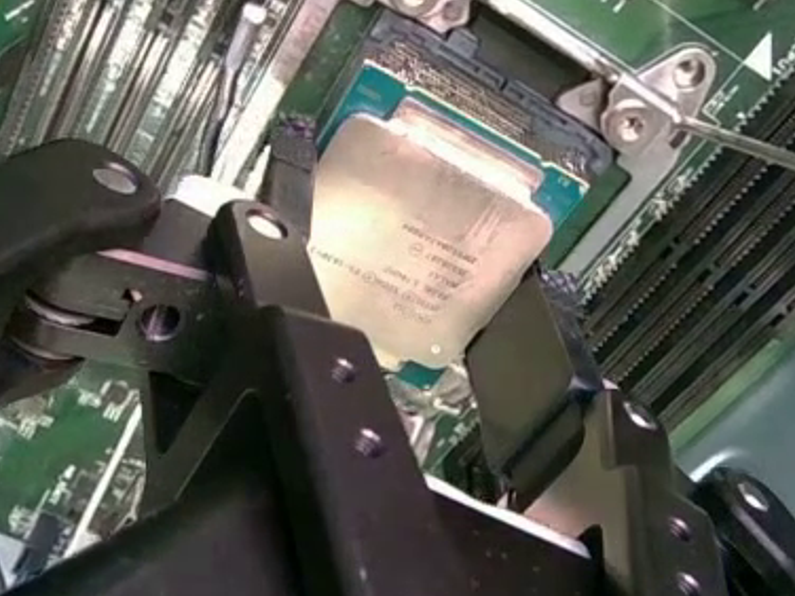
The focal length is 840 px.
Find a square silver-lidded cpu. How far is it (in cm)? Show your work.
Position in the image: (428, 220)
Opposite edges: (321, 161), (504, 298)
Span in pixels = √((504 - 321)² + (298 - 161)²) = 229 px
Actual span ≈ 4.2 cm
Distance from the camera = focal length · actual span / span in pixels = 840 · 4.2 / 229 = 15.4 cm
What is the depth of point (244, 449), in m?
0.09
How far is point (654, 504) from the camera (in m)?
0.10
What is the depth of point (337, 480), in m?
0.07
